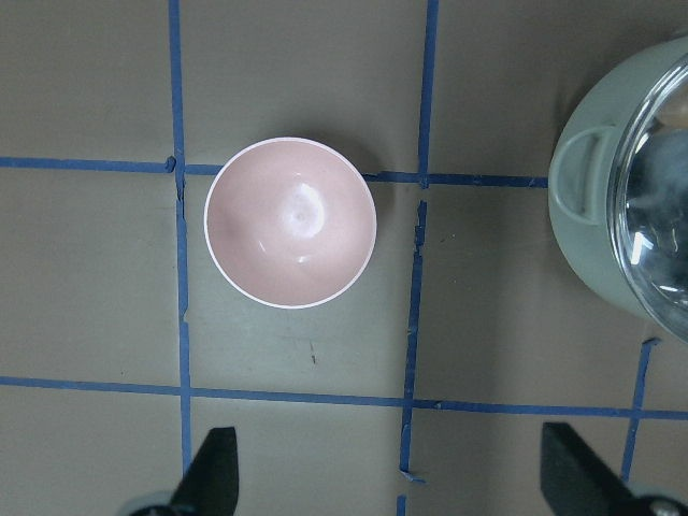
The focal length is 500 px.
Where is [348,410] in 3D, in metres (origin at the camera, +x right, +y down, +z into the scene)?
(0.000, 0.164, 0.534)

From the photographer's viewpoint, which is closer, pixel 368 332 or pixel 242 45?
pixel 242 45

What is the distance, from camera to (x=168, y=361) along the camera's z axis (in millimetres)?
530

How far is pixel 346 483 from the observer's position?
1.812ft

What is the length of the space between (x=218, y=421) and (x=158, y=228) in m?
0.22

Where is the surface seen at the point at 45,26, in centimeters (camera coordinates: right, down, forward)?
(-28.5, -21.7, 46.5)

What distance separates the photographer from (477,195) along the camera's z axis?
484 millimetres

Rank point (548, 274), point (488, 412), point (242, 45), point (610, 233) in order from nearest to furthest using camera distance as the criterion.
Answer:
1. point (610, 233)
2. point (242, 45)
3. point (548, 274)
4. point (488, 412)

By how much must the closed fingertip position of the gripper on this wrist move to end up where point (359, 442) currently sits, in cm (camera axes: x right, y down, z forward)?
(0.0, 14.3, 38.1)

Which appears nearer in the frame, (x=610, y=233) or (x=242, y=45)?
(x=610, y=233)

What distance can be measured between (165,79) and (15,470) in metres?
0.47

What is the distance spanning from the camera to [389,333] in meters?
0.52

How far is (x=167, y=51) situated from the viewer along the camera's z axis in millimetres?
466

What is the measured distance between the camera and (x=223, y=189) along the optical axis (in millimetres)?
437

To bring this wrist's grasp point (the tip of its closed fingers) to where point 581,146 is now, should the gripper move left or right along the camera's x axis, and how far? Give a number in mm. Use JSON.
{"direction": "right", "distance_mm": 170}

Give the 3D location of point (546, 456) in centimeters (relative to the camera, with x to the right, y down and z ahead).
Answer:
(5.7, 5.7, 14.2)

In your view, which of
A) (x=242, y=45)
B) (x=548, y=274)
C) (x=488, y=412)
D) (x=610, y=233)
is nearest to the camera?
(x=610, y=233)

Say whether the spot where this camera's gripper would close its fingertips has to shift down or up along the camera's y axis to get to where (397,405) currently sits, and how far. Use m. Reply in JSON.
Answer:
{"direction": "down", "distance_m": 0.100}

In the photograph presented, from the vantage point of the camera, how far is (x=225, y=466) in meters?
0.13

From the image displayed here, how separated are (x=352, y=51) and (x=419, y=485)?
45.9cm

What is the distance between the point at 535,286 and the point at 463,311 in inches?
2.97

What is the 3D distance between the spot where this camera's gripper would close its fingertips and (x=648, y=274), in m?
0.30

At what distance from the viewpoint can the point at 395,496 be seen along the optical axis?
0.55 meters

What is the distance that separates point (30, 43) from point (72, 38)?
4.2cm

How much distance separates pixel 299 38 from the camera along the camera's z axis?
0.46 metres
